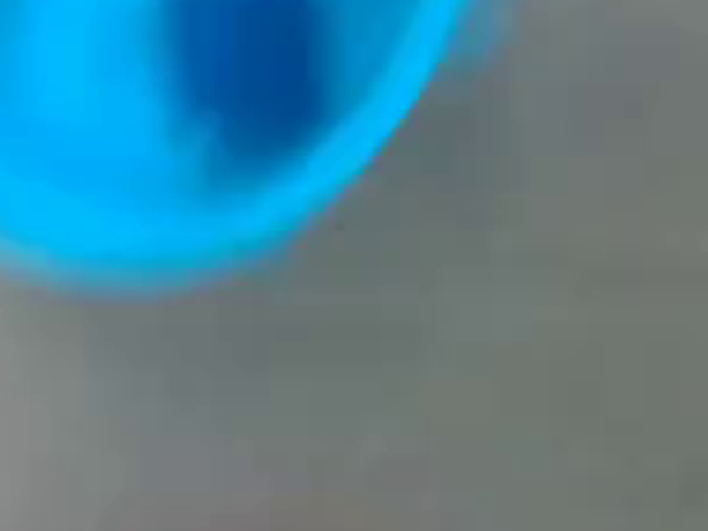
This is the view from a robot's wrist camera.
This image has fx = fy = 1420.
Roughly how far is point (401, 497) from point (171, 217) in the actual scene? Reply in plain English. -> Somewhere around 0.104 metres.
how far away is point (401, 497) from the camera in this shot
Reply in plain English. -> 0.302 metres or so.
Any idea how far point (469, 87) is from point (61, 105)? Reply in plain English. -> 0.080 metres
